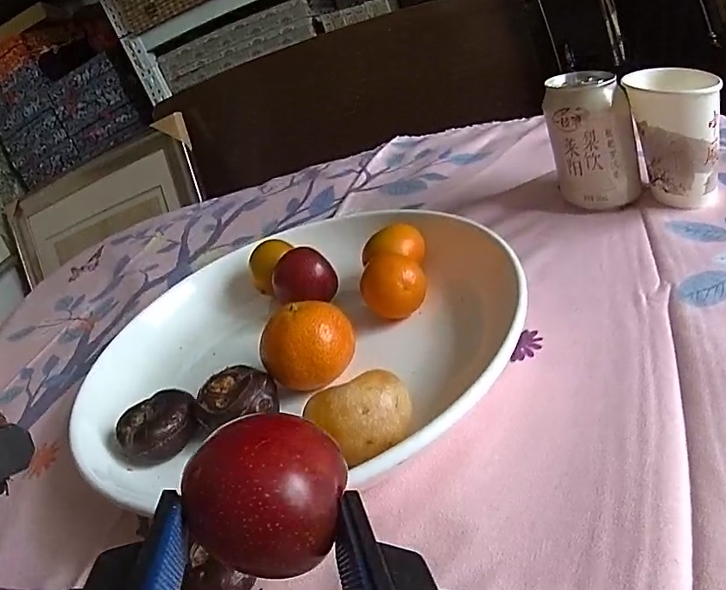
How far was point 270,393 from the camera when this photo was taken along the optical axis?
0.810 ft

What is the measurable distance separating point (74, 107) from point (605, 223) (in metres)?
1.44

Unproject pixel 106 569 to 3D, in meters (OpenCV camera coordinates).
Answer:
(-0.045, 0.049, 0.078)

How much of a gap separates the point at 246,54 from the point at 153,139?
0.30 metres

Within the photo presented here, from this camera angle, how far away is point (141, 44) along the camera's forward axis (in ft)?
3.71

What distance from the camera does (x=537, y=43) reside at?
99.2 centimetres

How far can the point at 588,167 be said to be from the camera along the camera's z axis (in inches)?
13.25

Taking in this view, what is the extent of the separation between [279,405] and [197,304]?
0.15 m

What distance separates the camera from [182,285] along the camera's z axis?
36.8 centimetres

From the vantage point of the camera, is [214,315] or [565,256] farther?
[214,315]

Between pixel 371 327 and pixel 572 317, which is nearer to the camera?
pixel 572 317

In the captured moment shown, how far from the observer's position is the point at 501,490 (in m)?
0.19

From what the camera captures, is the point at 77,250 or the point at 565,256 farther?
the point at 77,250

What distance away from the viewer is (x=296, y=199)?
1.761 ft

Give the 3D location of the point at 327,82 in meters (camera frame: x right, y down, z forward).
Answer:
(-0.062, -0.473, 1.116)

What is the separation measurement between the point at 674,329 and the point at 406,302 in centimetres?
14.2

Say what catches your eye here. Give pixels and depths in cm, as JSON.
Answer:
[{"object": "plate", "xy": [467, 336], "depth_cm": 26.2}, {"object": "drink can", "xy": [592, 140], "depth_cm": 32.4}, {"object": "paper cup", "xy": [678, 133], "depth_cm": 28.7}, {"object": "red plum", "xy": [266, 505], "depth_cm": 10.5}]

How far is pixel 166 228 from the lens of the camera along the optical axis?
606 mm
